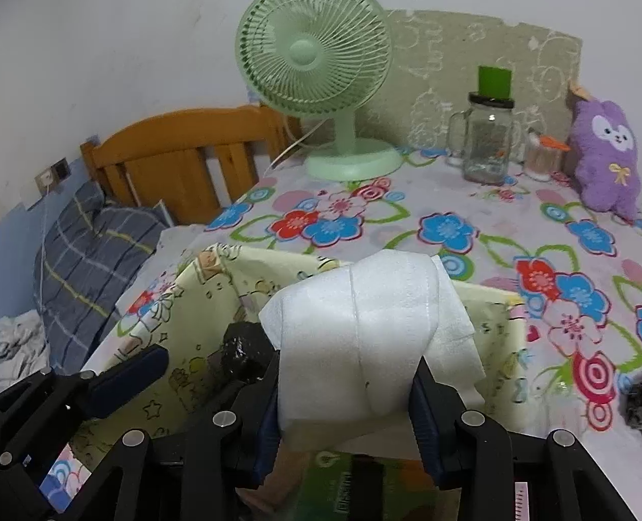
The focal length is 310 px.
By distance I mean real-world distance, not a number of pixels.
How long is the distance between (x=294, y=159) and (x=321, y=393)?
559 millimetres

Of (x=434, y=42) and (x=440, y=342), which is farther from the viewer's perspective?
(x=434, y=42)

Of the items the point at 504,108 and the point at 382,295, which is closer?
the point at 382,295

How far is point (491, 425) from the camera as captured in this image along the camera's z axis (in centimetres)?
6.4

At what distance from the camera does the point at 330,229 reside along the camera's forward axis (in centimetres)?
38.1

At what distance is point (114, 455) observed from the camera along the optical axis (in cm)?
5.5

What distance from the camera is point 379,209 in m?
0.40

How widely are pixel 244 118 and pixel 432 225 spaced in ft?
1.63

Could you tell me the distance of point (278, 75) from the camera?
362 mm

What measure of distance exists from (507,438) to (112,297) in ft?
2.84

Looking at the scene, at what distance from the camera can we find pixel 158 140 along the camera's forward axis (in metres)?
0.77

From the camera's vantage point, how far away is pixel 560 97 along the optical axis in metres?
0.39

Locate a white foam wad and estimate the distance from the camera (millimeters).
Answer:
(366, 334), 102 millimeters

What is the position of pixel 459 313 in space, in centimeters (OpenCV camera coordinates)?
(5.4, 2.0, 11.3)

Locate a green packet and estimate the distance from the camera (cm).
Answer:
[350, 496], 12.5 cm

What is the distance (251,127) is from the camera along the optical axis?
0.65m

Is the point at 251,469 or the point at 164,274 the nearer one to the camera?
the point at 251,469

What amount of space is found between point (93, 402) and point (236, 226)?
1.110 ft

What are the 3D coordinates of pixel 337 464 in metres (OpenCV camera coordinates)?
(0.007, 0.108, 0.141)
